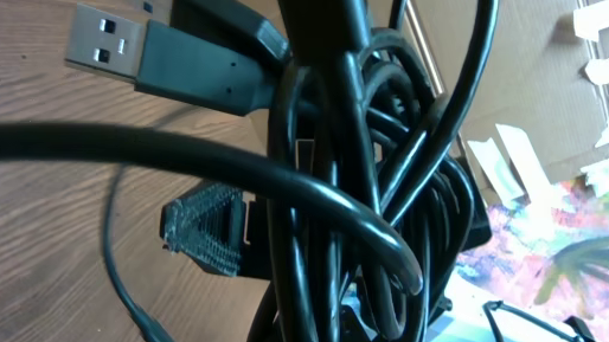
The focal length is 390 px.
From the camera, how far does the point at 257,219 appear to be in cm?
24.6

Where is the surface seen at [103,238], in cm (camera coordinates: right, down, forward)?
(-22.4, 7.6, 43.7)

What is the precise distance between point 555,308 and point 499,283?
0.538 ft

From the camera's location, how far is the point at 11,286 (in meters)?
0.335

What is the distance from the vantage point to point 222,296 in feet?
1.945

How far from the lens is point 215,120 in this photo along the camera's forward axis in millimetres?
770

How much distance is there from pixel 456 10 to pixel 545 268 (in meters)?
0.659

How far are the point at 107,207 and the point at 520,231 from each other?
88.1 centimetres

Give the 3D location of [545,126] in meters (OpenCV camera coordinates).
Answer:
(0.519, -0.097, 0.802)

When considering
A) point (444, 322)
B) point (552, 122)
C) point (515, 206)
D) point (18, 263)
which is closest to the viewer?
point (444, 322)

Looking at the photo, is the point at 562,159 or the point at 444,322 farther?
the point at 562,159

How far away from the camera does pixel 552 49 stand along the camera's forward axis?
0.748 metres

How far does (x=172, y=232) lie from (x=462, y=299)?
10.62 inches

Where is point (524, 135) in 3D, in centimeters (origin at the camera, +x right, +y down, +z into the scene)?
(48.1, -7.8, 81.8)

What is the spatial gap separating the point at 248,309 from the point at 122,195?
11.35 inches

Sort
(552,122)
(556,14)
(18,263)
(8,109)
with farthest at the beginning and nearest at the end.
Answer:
(552,122), (556,14), (8,109), (18,263)

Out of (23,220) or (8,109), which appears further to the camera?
(8,109)

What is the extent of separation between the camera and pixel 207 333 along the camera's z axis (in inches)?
21.01

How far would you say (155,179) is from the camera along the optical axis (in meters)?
0.551

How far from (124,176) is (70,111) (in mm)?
96

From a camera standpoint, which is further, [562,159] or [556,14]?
[562,159]

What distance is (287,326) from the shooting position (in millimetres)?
72

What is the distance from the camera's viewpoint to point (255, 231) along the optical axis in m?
0.243
